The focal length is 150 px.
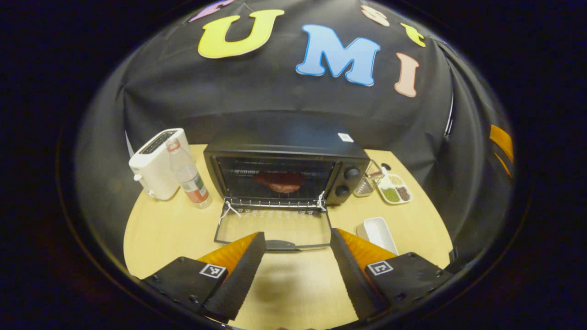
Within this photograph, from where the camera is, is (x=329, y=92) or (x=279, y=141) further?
(x=329, y=92)

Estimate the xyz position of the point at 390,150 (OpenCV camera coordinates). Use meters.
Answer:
(0.587, -0.123, 0.752)

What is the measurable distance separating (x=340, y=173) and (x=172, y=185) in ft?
1.645

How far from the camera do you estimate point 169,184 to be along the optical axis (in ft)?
1.119

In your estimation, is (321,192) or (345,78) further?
(345,78)

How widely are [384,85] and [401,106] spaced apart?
17.1 cm

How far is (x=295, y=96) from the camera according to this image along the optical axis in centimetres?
51.6

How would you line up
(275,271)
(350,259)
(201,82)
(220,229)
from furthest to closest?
(201,82)
(220,229)
(275,271)
(350,259)

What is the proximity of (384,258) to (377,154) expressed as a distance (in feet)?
2.410

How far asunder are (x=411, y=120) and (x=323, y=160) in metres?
0.751

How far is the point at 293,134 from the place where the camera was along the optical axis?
34.0 cm

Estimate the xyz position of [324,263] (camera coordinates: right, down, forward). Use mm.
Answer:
(68, 242, 258)

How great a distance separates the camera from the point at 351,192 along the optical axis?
352mm

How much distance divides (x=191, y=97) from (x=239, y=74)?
240 mm

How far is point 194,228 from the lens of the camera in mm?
290

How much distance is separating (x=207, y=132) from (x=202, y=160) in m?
0.158

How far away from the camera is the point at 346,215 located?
0.376m

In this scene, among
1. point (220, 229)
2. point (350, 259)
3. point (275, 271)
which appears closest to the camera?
point (350, 259)

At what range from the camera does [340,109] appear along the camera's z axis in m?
0.568

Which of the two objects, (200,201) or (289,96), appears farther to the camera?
(289,96)

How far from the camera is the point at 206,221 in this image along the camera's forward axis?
315mm

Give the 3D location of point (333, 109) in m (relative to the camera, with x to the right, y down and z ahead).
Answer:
(0.168, -0.285, 0.567)

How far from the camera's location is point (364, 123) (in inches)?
24.36
